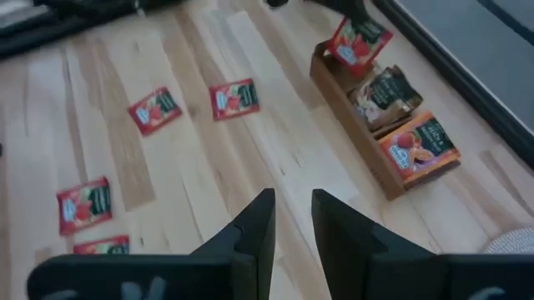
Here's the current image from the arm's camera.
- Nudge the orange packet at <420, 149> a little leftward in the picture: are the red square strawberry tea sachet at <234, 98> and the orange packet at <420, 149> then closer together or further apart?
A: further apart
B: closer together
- B
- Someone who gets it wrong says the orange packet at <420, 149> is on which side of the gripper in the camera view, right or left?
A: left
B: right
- A
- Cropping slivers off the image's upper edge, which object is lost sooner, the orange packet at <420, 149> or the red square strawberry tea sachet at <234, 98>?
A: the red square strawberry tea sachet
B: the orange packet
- A
